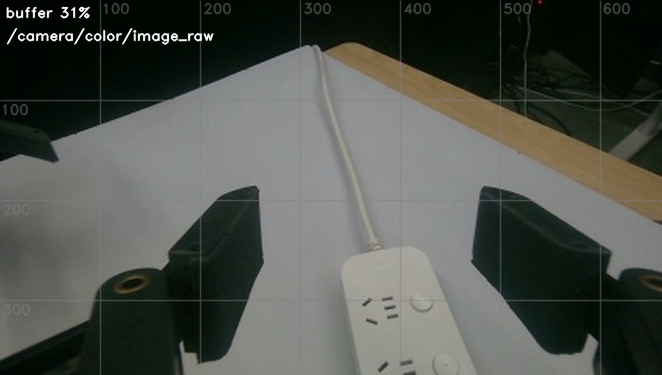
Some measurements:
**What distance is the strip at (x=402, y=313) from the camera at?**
Approximately 22.5 centimetres.

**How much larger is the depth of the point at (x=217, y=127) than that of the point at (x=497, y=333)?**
That's about 19.3 centimetres.

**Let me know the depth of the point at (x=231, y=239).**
Depth: 7.4 centimetres.

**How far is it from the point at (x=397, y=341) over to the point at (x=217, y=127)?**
Just about 33.9 centimetres.

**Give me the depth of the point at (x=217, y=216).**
The camera is 8.1 centimetres from the point at (x=217, y=216).

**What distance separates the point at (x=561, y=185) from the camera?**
Roughly 33.7 centimetres.

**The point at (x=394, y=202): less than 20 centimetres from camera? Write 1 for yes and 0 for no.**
0

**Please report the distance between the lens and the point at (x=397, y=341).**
21.2 centimetres, roughly.

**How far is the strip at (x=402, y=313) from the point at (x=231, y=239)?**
Somewhere around 18.1 centimetres.

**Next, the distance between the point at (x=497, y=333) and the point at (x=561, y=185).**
It comes to 18.1 centimetres.

